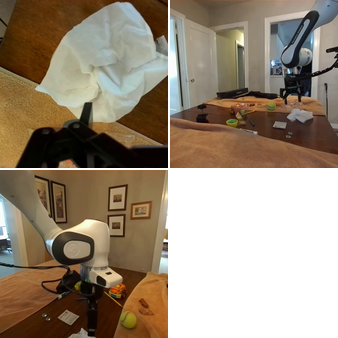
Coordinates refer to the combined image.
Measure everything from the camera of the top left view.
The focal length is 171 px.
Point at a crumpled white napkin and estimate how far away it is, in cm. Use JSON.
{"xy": [108, 67], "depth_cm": 20.8}
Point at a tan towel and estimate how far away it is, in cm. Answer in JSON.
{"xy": [10, 109], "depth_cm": 27.4}
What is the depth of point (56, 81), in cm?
23.4
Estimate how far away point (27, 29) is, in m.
0.233
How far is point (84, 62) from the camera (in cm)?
20.9
